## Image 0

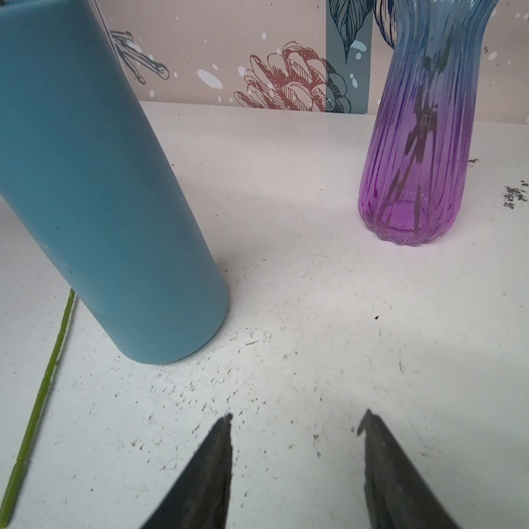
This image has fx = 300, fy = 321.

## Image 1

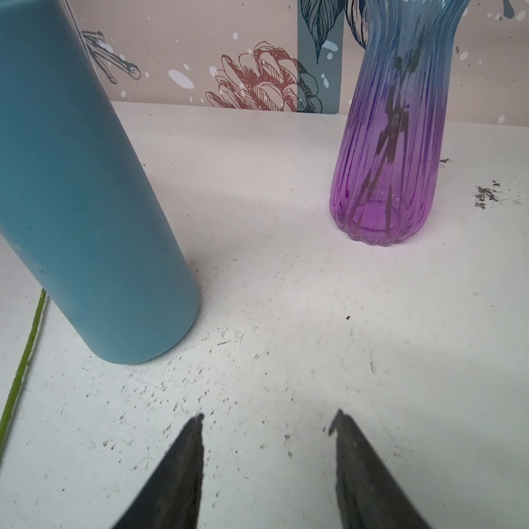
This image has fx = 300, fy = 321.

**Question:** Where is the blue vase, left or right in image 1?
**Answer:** left

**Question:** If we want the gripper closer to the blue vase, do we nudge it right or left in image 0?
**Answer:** left

